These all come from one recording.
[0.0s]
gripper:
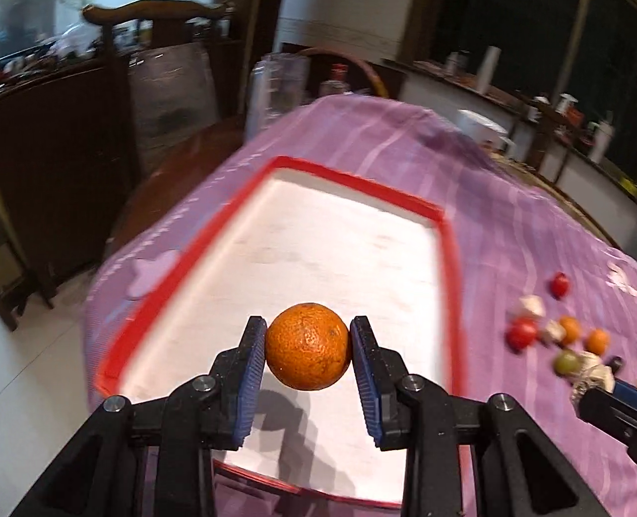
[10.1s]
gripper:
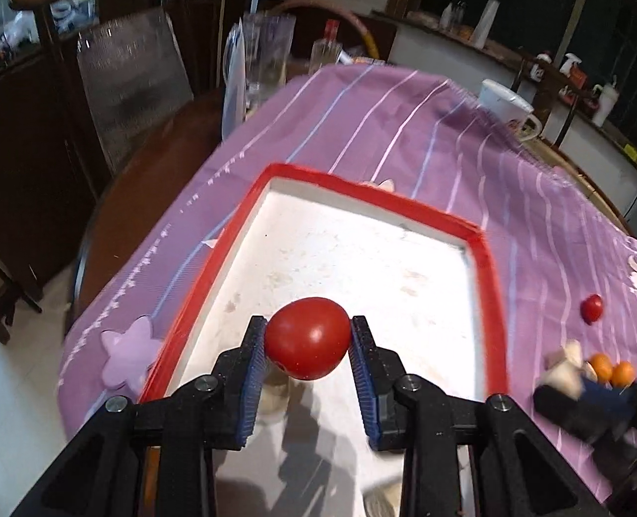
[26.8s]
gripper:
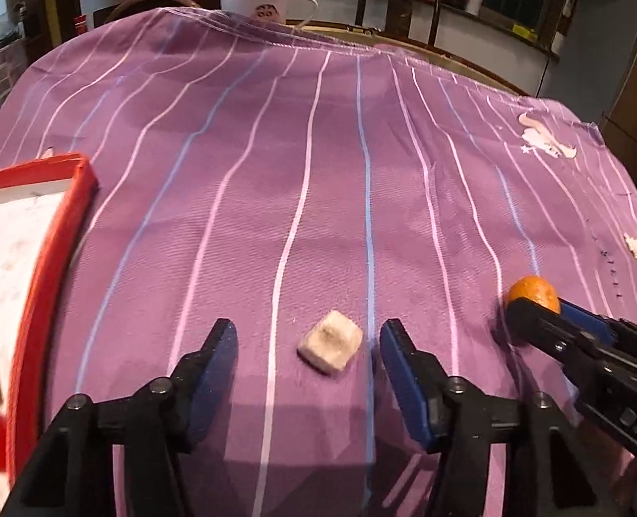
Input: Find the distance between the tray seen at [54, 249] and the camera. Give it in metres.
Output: 0.111 meters.
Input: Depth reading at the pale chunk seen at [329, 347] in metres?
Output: 0.113 meters.
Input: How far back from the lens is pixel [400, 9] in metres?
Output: 0.976 meters.
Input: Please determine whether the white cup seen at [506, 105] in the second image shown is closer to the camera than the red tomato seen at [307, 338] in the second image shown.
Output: Nope.
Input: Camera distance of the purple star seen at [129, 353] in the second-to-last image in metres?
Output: 0.174 meters.
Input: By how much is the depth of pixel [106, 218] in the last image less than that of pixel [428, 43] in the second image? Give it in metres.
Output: 1.033 meters.
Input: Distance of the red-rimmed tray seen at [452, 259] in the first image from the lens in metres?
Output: 0.263 meters.
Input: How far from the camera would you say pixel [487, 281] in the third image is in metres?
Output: 0.162 meters.
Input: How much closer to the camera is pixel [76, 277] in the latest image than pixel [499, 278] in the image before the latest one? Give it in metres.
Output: 0.126 meters.
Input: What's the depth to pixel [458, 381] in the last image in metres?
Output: 0.078 meters.
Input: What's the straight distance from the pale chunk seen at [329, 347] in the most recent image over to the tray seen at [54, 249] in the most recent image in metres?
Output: 0.143 meters.
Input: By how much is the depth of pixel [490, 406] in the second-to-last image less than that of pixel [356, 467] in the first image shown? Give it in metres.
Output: 0.084 meters.
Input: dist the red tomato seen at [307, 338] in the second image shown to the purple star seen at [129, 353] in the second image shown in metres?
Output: 0.149 meters.
